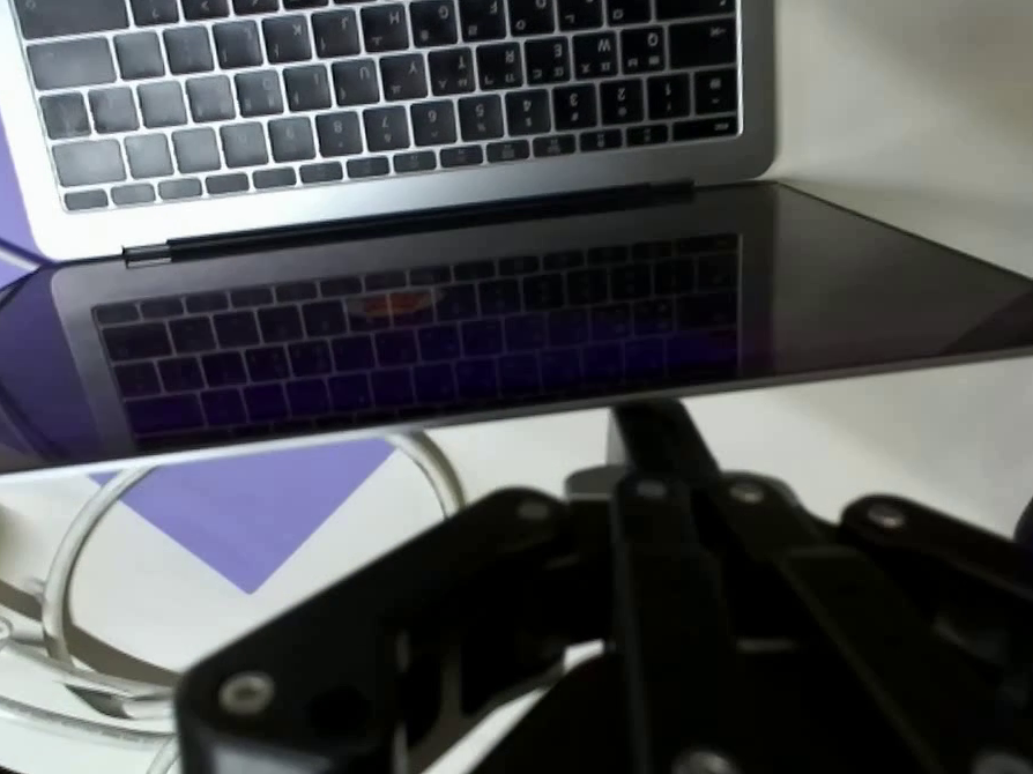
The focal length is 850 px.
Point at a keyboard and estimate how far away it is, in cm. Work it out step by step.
Pixel: (251, 67)
Edge pixels: (30, 76), (740, 76)
Span in pixels = 740 - 30 = 710 px
True span ≈ 27.8 cm
Distance from the camera = focal length · true span / span in pixels = 850 · 27.8 / 710 = 33.3 cm
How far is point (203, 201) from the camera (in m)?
0.344
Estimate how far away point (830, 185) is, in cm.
36.8
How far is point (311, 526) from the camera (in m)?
0.404
